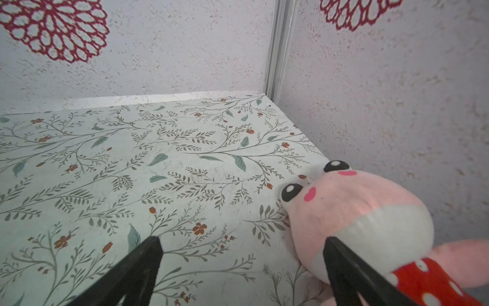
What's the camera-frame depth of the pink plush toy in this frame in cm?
From the lens, the pink plush toy is about 12.7 cm away.
